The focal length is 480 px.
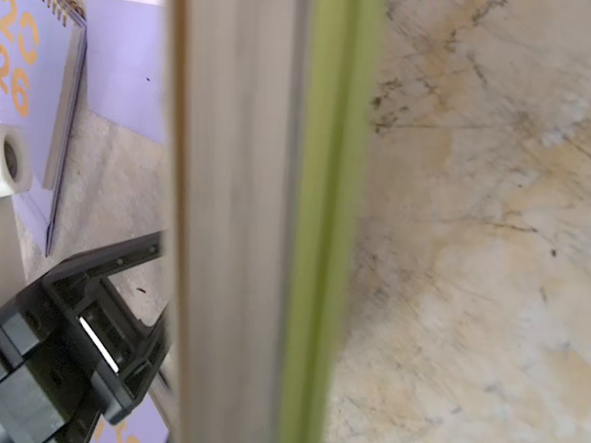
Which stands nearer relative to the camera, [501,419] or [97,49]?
[501,419]

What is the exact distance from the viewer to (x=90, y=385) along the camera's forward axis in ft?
0.670

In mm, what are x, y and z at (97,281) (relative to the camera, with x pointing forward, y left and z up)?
(214, 92, -25)

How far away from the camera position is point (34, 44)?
315 millimetres

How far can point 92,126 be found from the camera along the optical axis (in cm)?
31.4

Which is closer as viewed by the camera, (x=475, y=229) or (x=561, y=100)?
(x=561, y=100)

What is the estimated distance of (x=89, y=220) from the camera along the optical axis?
34.6cm

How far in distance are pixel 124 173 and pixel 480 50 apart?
0.226 metres

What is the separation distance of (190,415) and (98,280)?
0.146 m

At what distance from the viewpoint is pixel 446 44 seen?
0.551 ft

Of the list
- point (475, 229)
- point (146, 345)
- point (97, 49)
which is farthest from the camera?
point (97, 49)

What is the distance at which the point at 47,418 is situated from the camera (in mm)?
177

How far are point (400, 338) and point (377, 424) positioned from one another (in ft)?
0.140

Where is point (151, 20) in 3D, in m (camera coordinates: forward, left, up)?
(0.247, 0.081, 0.105)

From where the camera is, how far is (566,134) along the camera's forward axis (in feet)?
0.513

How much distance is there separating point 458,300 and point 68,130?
0.921ft

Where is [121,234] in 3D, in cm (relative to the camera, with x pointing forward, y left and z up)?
(32.2, 12.3, -0.8)

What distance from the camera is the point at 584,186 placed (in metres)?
0.158

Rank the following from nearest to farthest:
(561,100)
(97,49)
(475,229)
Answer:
(561,100), (475,229), (97,49)

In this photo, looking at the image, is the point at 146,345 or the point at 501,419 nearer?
the point at 501,419

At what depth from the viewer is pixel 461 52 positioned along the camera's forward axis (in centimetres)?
16.6

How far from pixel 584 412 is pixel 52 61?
331mm

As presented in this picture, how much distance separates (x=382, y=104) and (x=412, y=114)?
0.038 feet
